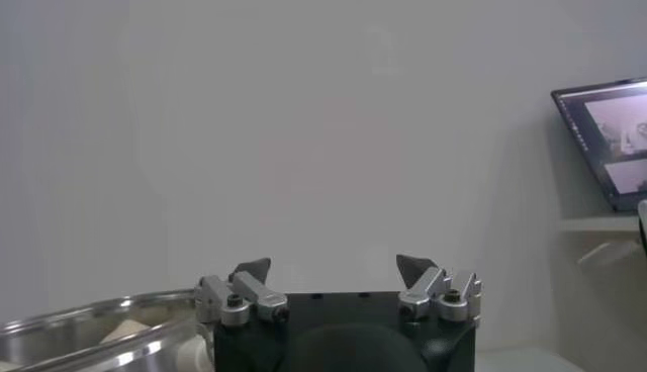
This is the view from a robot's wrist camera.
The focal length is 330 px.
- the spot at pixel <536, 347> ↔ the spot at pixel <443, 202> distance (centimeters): 30.9
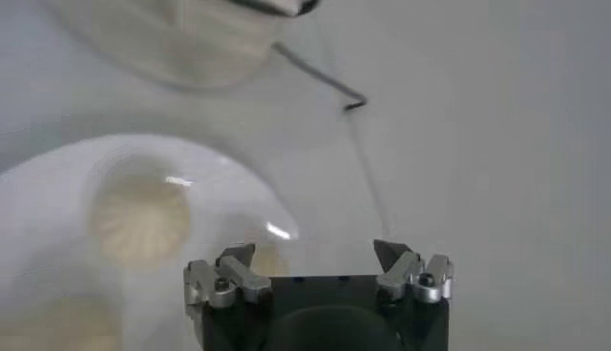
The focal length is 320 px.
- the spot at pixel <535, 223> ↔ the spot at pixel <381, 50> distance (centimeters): 40.9
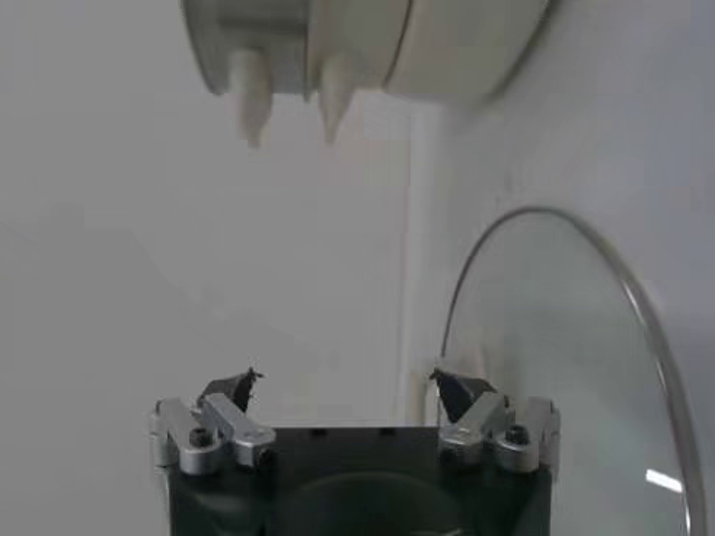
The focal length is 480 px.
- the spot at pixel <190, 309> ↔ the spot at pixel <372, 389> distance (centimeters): 26.4
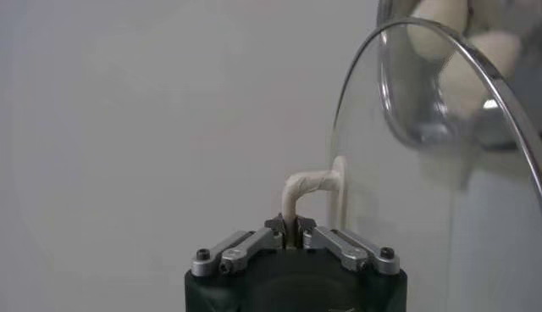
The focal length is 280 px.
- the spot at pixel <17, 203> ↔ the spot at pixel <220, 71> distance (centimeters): 50.5
